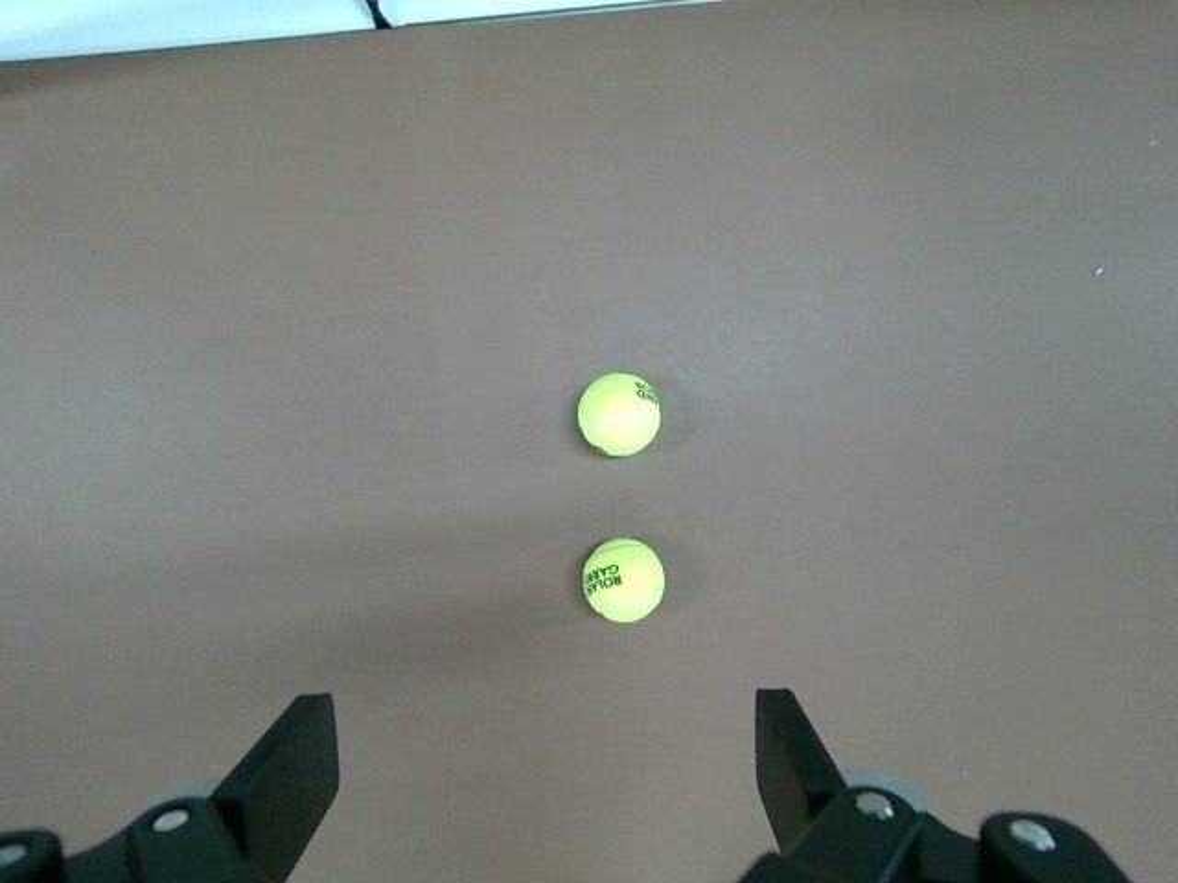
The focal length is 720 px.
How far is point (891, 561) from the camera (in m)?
0.626
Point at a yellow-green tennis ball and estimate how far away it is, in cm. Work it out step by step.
Position in the image: (623, 578)
Edges: (623, 538), (623, 622)
Apparent size = 622 - 538 = 84 px
True size: about 6.7 cm
Distance from the camera = focal length * true size / apparent size = 720 * 6.7 / 84 = 57.4 cm
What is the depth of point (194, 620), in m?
0.616
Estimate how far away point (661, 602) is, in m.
0.624
